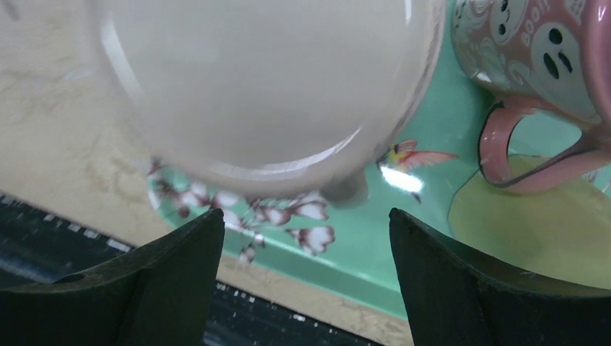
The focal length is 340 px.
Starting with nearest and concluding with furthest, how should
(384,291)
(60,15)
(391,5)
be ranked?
(391,5)
(60,15)
(384,291)

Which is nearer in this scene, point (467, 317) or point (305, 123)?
point (467, 317)

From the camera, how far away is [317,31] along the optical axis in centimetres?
19.2

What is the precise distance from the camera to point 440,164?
21.5 centimetres

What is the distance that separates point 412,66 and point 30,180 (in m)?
0.286

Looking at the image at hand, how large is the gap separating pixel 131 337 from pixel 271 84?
0.529ft

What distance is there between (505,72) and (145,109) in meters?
0.208

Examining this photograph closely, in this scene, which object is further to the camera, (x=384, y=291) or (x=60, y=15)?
(x=384, y=291)

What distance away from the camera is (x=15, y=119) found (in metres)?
0.235

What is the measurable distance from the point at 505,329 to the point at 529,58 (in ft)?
0.299

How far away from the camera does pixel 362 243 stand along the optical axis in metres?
0.244

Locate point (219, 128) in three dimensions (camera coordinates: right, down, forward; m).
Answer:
(-0.056, -0.029, 0.220)

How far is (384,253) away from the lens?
0.803ft

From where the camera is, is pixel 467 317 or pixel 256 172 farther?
pixel 256 172

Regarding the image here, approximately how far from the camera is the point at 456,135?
20.7 centimetres

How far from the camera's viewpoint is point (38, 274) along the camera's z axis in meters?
0.281

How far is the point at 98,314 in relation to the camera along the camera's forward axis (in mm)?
65

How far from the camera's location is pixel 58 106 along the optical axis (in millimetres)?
228

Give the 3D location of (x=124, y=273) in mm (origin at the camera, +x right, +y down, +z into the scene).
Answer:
(-42, 23, 77)

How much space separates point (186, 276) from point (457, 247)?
0.084m

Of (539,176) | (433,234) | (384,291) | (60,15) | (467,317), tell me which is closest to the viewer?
(467,317)

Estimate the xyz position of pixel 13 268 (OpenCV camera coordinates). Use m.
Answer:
(-0.247, 0.081, 0.280)

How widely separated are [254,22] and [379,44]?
0.241 ft
